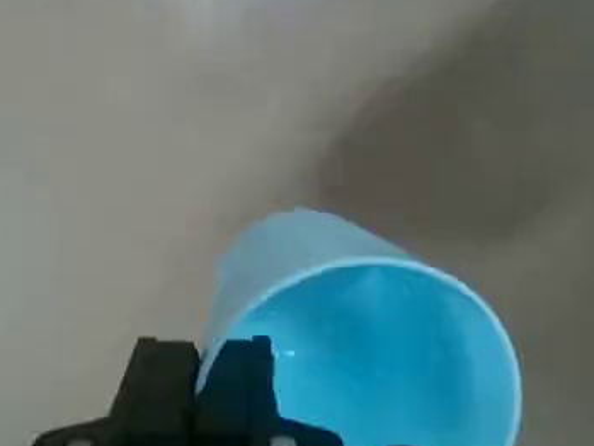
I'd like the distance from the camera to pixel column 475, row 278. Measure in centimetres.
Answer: 31.8cm or so.
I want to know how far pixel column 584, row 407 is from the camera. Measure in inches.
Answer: The camera is 13.5in from pixel column 584, row 407.
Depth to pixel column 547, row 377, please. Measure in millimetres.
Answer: 337mm.
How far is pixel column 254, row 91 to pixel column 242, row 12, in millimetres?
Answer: About 35mm.
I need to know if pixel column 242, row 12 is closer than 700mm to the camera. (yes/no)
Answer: Yes.
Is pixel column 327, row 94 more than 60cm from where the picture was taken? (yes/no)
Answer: No.
